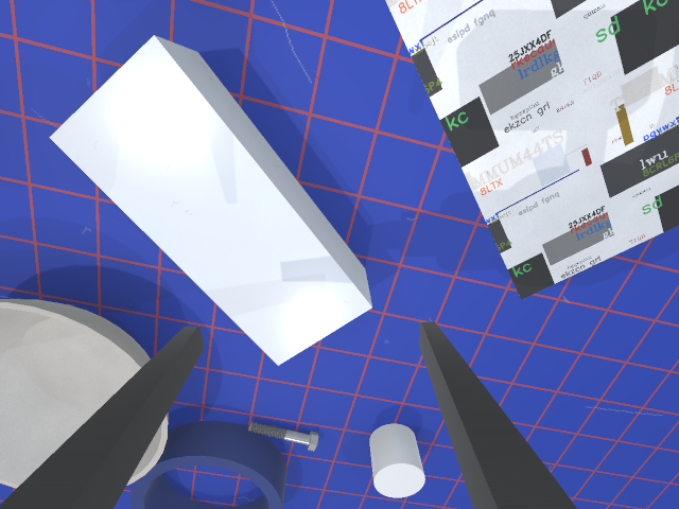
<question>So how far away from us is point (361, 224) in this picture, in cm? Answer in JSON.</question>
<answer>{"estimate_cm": 17}</answer>
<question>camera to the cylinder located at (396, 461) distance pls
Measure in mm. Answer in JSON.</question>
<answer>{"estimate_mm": 201}</answer>
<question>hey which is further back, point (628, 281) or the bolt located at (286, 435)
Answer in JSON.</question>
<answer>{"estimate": "bolt located at (286, 435)"}</answer>
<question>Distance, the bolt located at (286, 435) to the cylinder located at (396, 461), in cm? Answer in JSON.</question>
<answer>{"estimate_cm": 7}</answer>
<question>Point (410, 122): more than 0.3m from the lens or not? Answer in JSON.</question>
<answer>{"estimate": false}</answer>
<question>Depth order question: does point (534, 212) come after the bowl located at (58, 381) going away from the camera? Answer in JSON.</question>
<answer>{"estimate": false}</answer>
